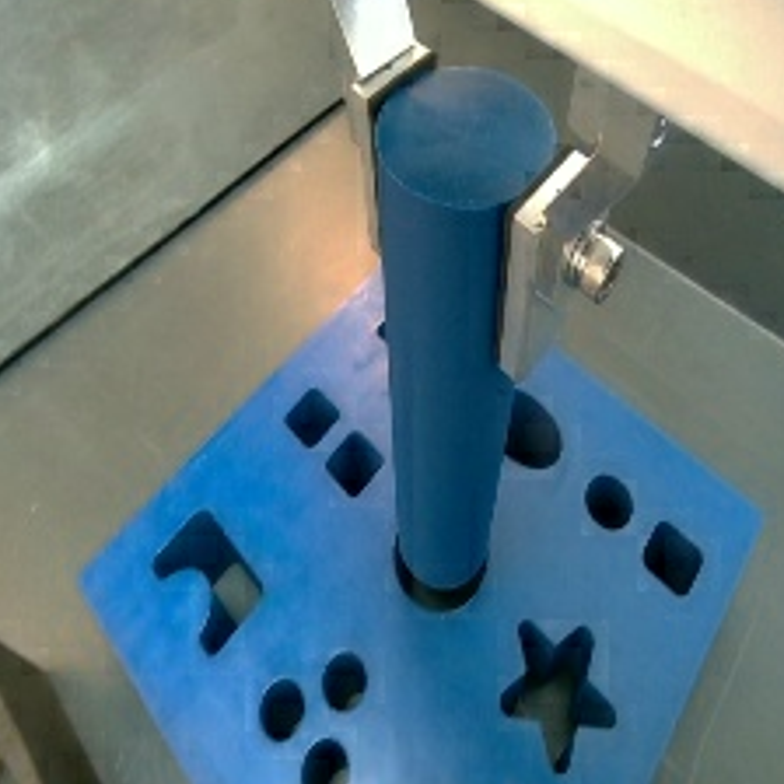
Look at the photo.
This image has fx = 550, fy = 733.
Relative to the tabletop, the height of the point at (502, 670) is 0.051 metres.
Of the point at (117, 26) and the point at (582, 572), the point at (117, 26) is higher.
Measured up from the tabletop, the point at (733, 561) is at 0.050 metres.
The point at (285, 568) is 0.051 metres above the tabletop.
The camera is 0.286 metres above the tabletop.
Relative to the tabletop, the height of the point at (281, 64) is 0.036 metres.
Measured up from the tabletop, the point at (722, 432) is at 0.000 metres.
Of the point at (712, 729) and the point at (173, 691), the point at (173, 691) is higher.
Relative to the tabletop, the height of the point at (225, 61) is 0.052 metres.
